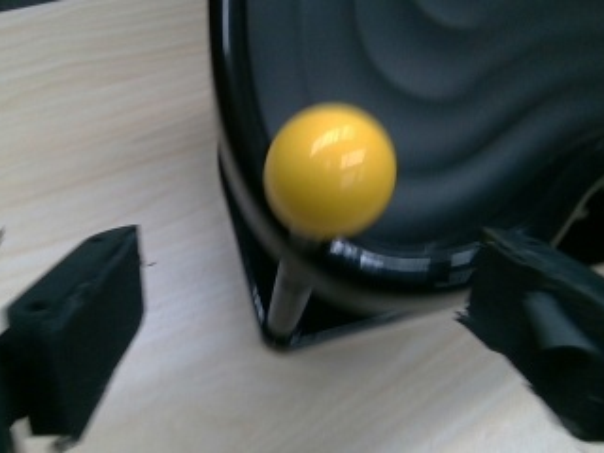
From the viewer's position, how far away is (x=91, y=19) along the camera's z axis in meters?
0.323

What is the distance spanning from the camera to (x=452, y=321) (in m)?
0.232

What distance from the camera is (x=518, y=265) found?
0.082 m

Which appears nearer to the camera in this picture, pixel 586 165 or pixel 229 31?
pixel 229 31

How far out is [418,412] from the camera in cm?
20.6

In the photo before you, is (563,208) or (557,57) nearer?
(563,208)

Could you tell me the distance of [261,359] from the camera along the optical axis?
20.8cm

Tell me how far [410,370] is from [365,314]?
0.118 feet

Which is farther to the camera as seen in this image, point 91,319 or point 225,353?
point 225,353

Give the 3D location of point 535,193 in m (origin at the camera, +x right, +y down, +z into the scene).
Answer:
(0.081, -0.012, 0.150)

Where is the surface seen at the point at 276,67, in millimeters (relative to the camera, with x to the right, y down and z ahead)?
(-8, -51, 130)

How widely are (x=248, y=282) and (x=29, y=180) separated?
153 mm

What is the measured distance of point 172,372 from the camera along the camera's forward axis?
0.199m

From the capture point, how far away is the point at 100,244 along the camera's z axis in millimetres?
85

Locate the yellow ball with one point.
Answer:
(329,170)

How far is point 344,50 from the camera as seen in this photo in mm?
142

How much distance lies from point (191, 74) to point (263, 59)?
7.89 inches

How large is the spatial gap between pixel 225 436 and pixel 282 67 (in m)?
0.163
